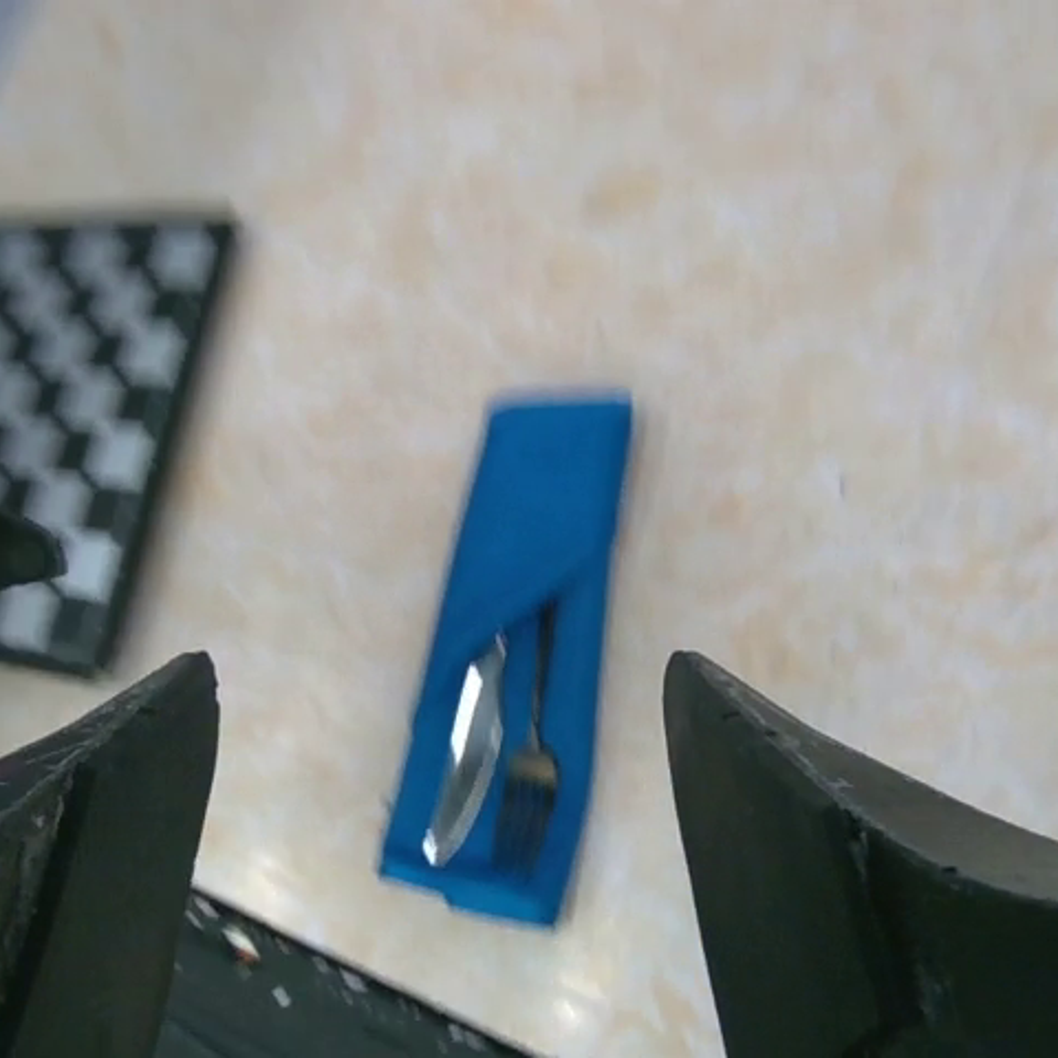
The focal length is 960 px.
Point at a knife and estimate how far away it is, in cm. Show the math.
Pixel: (481, 695)
Opposite edges: (444, 865), (501, 636)
Size in pixels = sqrt((501 - 444)**2 + (865 - 636)**2) = 236 px
True size ~ 11.4 cm
Distance from the camera = focal length * true size / size in pixels = 960 * 11.4 / 236 = 46.4 cm
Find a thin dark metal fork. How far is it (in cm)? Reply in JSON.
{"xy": [532, 776], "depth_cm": 46.5}
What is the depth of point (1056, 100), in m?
0.505
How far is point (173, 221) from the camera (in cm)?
65.1
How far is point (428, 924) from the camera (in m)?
0.472
